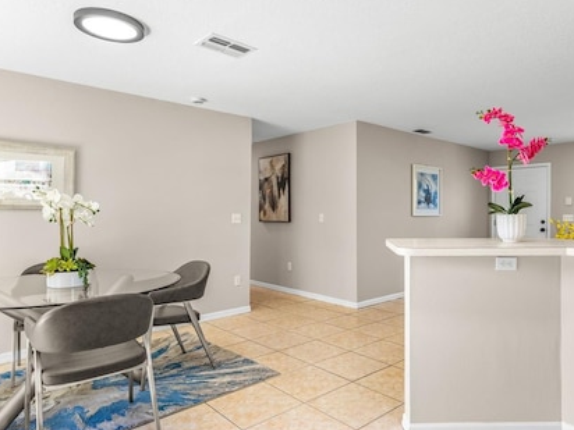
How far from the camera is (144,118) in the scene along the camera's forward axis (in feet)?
13.7

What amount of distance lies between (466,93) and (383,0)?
195 cm

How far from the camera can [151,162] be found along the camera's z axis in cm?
422

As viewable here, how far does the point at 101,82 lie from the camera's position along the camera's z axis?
3.77 meters

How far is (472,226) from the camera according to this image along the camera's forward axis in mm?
6635

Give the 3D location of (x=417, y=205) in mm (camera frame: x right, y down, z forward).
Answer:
(1888, -140, 5676)

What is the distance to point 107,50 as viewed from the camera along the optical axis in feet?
9.93

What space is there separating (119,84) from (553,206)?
20.5 ft

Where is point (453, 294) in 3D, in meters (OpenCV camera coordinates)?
(0.88, 0.42, 2.06)

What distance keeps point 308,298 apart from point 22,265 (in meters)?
3.24

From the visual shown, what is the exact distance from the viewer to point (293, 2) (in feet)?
7.15

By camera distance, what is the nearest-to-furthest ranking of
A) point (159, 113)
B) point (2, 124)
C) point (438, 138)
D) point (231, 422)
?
1. point (231, 422)
2. point (2, 124)
3. point (159, 113)
4. point (438, 138)

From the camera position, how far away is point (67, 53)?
3103 millimetres

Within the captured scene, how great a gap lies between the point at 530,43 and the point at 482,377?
214 centimetres

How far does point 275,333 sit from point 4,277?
7.23 feet

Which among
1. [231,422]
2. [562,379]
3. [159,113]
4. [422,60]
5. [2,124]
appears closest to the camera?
[562,379]

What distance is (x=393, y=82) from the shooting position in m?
3.45

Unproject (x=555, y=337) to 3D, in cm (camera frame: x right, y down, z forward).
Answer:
(140, 64, 197)

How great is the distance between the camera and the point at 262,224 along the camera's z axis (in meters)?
6.45

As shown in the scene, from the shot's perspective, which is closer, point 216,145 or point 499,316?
point 499,316

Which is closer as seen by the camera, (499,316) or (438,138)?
(499,316)

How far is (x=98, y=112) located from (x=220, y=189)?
4.56ft

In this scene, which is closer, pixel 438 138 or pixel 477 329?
pixel 477 329
